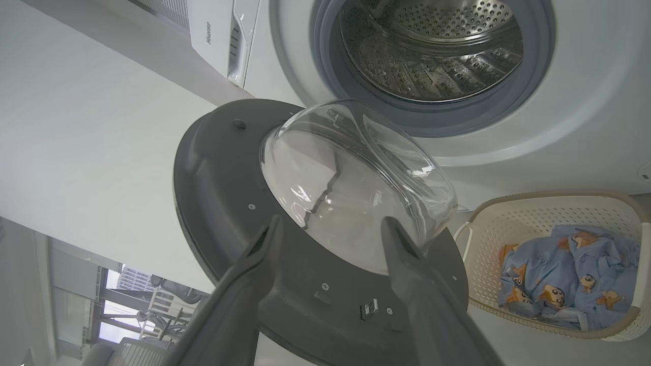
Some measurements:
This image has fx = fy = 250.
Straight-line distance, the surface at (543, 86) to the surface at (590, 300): 32.8 centimetres.
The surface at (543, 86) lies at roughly 30.7 centimetres from the camera.
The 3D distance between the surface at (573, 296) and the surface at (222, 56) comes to 74.9 centimetres.
